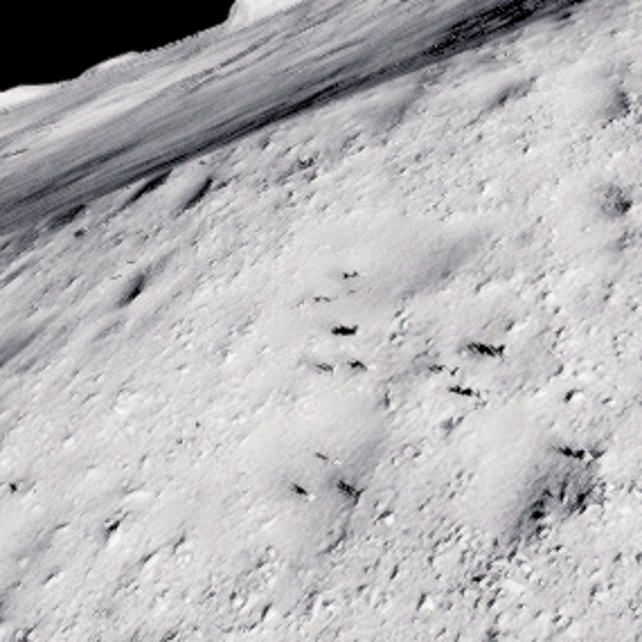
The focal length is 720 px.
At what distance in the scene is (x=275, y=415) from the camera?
482 centimetres

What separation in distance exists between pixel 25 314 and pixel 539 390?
17.0 ft

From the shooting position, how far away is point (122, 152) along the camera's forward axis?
47.2 feet

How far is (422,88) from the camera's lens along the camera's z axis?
7.38 metres

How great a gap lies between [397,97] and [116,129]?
547 inches

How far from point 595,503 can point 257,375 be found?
2436 mm

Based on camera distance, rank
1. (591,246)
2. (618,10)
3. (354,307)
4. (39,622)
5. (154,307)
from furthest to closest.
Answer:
(618,10)
(154,307)
(354,307)
(591,246)
(39,622)

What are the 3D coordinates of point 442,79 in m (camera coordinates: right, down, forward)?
(1.32, -2.63, 7.42)

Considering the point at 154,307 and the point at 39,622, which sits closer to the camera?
the point at 39,622

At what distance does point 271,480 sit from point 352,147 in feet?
11.8

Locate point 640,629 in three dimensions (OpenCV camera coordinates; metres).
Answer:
(1.31, 1.22, 3.05)

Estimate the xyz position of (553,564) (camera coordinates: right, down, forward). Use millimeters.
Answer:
(1067, 1074, 3404)

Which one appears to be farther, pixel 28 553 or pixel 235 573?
pixel 28 553

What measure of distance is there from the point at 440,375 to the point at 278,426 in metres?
1.07

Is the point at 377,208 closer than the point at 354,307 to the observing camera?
No

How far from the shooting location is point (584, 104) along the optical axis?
19.7 feet

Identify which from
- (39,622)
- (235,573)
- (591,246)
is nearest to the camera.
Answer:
(235,573)

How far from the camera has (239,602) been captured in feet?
13.2

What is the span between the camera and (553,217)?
513cm

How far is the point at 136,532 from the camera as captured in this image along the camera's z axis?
15.1ft

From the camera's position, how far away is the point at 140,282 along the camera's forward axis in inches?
260

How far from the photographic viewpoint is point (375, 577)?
12.4 ft

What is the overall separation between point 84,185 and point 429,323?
8.57 metres
